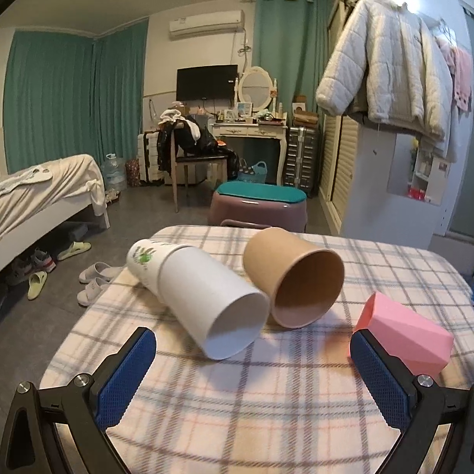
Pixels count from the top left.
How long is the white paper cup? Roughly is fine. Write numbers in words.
Eleven centimetres.
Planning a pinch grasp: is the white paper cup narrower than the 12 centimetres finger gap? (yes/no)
Yes.
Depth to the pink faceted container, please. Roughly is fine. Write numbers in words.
Sixteen centimetres.
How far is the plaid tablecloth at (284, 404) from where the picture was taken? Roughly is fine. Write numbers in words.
Seventeen centimetres.
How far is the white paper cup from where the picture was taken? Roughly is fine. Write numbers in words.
Nineteen centimetres.
